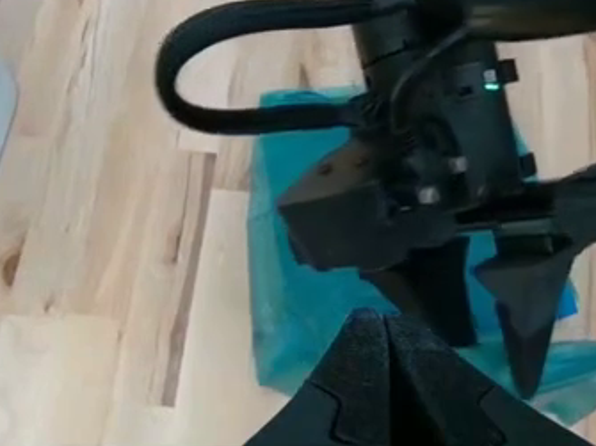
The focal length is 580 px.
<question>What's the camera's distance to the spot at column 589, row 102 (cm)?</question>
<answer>48</answer>
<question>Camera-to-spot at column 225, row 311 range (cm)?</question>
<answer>42</answer>
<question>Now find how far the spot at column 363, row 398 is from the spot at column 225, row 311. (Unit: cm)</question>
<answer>36</answer>
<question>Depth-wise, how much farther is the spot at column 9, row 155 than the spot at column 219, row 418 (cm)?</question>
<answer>8</answer>
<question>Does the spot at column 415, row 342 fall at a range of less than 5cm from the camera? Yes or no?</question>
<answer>no</answer>
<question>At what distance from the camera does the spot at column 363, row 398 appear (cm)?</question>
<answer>7</answer>
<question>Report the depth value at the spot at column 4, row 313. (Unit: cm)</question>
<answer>42</answer>
